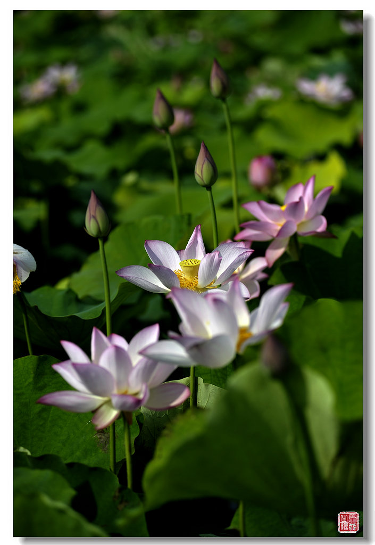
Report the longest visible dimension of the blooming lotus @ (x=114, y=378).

0.21 m.

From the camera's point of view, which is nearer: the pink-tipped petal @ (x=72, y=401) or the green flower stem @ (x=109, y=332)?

The pink-tipped petal is nearer.

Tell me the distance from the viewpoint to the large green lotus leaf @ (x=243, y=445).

That's 1.09 m.

